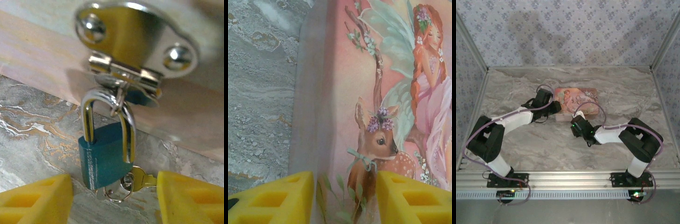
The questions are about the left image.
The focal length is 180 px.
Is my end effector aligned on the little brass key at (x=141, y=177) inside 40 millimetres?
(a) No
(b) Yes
(b)
